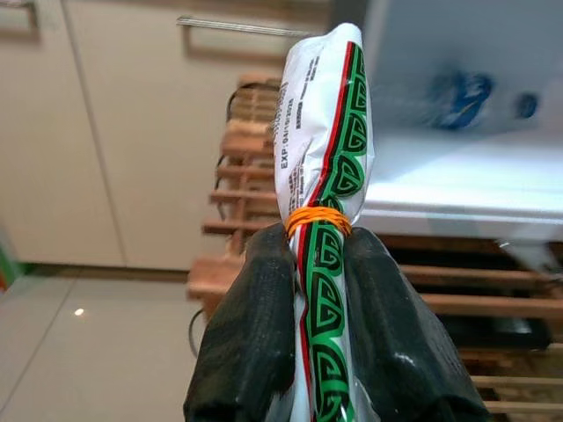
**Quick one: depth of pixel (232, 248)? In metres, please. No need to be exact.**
That's 0.30m.

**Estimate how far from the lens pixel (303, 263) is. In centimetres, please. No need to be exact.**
That's 8cm.

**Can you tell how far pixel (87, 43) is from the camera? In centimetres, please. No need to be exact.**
Pixel (87, 43) sits about 63cm away.

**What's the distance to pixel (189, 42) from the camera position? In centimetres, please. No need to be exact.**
Depth: 63cm.

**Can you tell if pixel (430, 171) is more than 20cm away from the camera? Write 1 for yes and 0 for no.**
1

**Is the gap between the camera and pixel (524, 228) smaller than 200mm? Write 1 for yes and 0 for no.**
0

